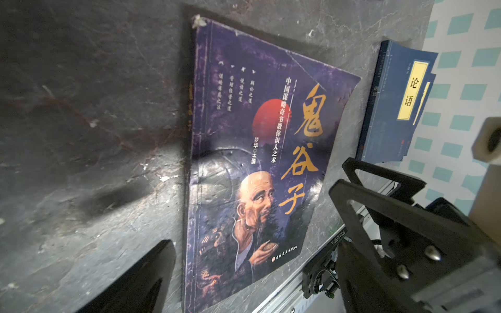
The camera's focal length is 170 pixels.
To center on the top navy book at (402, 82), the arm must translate right.
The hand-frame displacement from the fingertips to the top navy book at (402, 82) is 9.8 inches to the right, 2.1 inches up and 9.7 inches forward.
